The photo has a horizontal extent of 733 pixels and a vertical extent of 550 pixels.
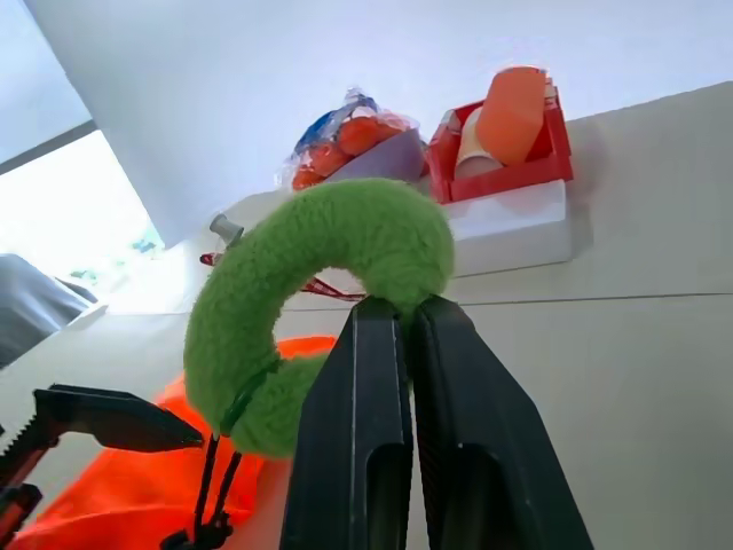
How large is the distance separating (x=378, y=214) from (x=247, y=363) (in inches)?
1.70

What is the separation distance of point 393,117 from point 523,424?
1.640 ft

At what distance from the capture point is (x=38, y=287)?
3.838ft

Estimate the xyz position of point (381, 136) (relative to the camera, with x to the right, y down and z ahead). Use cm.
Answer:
(2.3, -15.1, 49.8)

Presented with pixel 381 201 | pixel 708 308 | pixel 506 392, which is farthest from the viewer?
pixel 708 308

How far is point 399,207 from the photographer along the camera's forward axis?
0.095 metres

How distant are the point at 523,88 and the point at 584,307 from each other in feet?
0.848

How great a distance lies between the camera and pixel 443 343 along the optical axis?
0.248 feet

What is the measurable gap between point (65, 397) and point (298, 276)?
0.150m

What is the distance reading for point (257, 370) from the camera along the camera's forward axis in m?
0.101

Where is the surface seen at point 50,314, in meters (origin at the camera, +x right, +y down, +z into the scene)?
(-0.797, 0.103, 1.158)

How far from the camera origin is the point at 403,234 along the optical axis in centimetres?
9.2

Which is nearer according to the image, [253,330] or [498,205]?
[253,330]

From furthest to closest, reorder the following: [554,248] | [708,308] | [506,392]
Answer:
[554,248]
[708,308]
[506,392]

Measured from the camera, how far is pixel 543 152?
0.414 meters

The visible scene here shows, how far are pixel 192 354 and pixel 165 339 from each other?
40.5cm

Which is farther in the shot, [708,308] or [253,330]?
[708,308]

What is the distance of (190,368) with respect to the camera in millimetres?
100

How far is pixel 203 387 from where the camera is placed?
3.88 inches

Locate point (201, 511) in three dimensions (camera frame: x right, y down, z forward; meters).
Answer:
(-0.072, 0.107, 0.204)

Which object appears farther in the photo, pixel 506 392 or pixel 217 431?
pixel 217 431

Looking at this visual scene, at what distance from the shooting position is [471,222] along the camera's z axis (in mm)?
362

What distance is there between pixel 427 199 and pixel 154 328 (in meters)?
0.486
